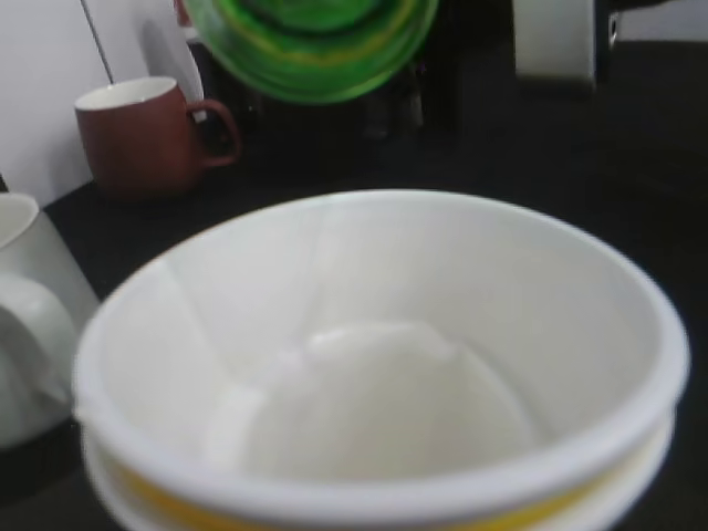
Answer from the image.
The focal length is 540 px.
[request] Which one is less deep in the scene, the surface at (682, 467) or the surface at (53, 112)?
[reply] The surface at (682, 467)
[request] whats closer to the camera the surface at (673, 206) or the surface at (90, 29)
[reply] The surface at (673, 206)
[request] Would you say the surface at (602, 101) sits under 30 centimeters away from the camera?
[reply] Nope
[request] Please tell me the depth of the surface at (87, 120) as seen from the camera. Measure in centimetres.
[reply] 40.3 centimeters
